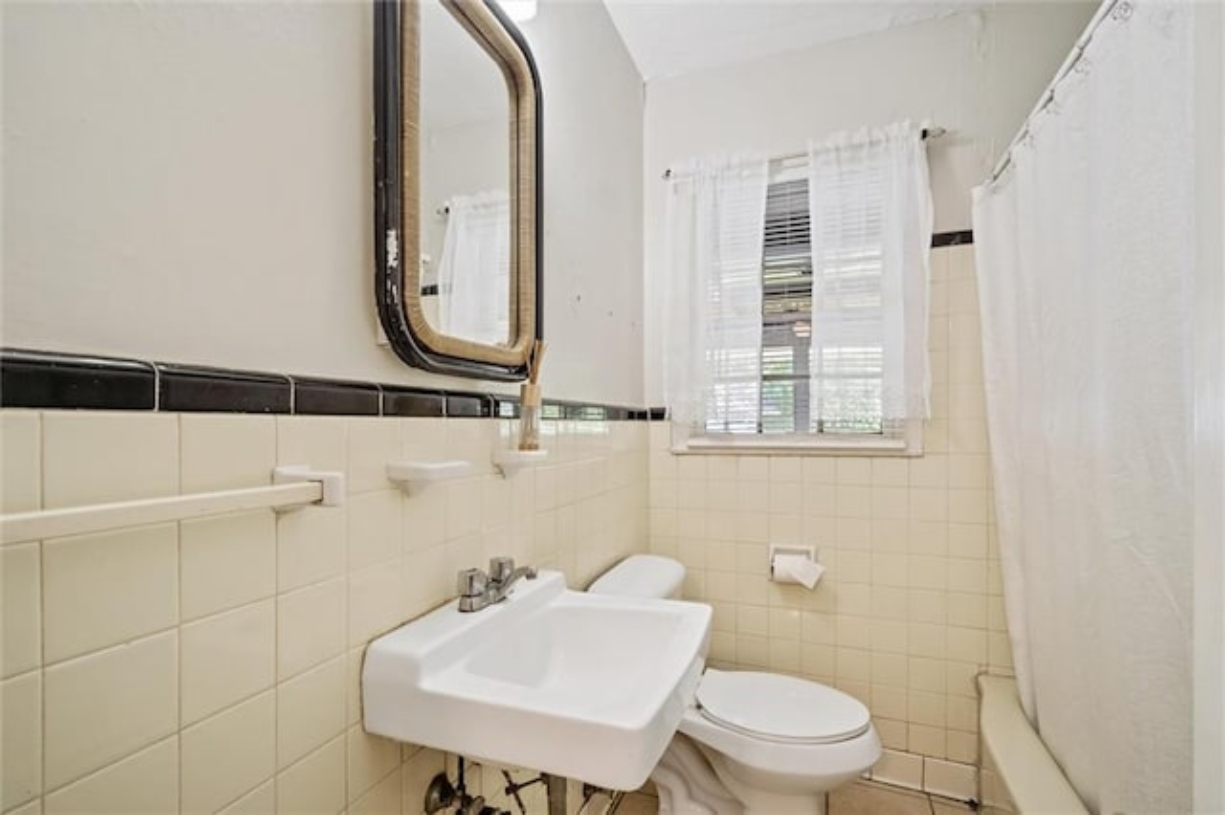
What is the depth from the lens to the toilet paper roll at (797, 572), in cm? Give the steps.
Edge pixels: (770, 564), (822, 576)
Physical size across the line of sight ~ 18.4 cm
Size in the image = sqrt((822 - 770)**2 + (576 - 564)**2) = 53 px
Focal length ~ 570 px
Depth = focal length * physical size / size in the image = 570 * 18.4 / 53 = 197.9 cm
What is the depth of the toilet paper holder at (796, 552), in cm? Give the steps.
Edge pixels: (769, 561), (817, 561)
Physical size across the line of sight ~ 16.9 cm
Size in the image = 817 - 769 = 48 px
Depth = focal length * physical size / size in the image = 570 * 16.9 / 48 = 200.7 cm
